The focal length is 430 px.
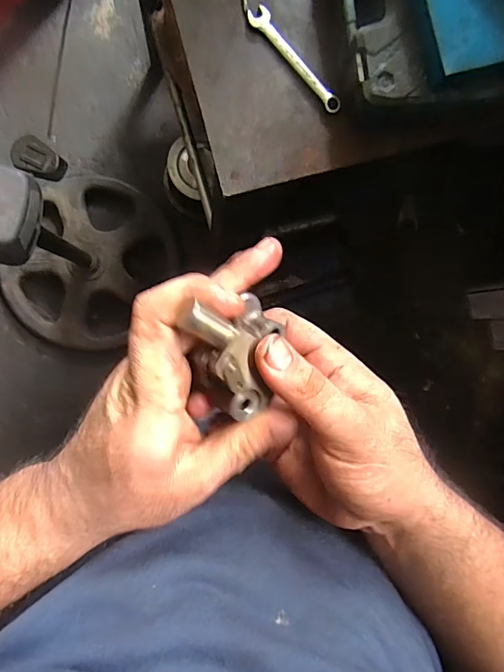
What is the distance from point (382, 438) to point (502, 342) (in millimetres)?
1286

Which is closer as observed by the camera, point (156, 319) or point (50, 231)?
point (156, 319)

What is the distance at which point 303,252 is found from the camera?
1049mm

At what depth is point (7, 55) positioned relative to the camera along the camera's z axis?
1.171 m

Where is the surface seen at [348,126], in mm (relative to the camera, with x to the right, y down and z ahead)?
(116, -251, 512)

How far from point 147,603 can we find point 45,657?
5.1 cm

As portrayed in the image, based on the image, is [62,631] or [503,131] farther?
[503,131]

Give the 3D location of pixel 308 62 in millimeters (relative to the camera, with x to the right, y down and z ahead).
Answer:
(67, -324, 510)

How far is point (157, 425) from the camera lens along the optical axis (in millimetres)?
183

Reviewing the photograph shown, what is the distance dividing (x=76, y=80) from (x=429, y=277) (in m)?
1.142

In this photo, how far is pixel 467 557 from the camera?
211mm

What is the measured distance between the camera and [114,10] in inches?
48.95

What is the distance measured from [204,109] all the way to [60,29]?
1.064 m

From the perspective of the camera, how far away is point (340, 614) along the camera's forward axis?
0.207 m

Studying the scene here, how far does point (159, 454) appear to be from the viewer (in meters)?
0.184

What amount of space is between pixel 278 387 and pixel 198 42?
18.95 inches

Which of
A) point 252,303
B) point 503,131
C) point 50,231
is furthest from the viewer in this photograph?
point 50,231

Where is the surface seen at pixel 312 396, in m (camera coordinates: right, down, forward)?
(0.027, 0.027, 0.187)

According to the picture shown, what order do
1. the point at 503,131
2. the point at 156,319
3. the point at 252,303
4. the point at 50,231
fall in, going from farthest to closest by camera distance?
1. the point at 50,231
2. the point at 503,131
3. the point at 252,303
4. the point at 156,319

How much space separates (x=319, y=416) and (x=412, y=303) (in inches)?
45.60

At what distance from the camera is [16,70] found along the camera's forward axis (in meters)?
1.214

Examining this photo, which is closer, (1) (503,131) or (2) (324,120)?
(2) (324,120)

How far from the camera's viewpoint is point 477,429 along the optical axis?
1.426 meters
